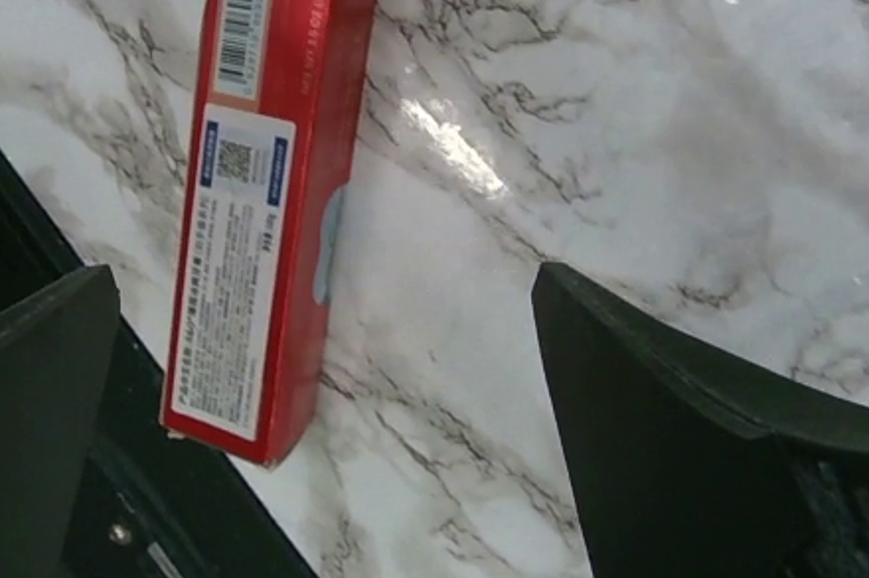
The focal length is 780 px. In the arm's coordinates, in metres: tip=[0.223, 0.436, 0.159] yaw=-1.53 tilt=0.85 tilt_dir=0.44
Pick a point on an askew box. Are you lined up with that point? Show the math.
Askew box: pixel (289, 18)
Spot straight below the gripper: (495, 198)
Gap right in the picture ~ -0.058 m
Gap up in the picture ~ 0.061 m
Picture right, in the arm's axes = (cos(yaw), sin(yaw)) = (cos(-1.53), sin(-1.53)) = (0.041, -0.999)
Picture up, in the arm's axes = (-sin(yaw), cos(yaw)) = (0.999, 0.041)
Move = gap right * picture right + gap up * picture up = -0.058 * (0.041, -0.999) + 0.061 * (0.999, 0.041) = (0.059, 0.060) m
New position = tip + move = (0.223, 0.436) + (0.059, 0.060) = (0.282, 0.496) m
Length of the move = sqrt(0.059**2 + 0.060**2) = 0.084 m
Lined up (within 0.02 m)? 0.084 >= 0.02, so no
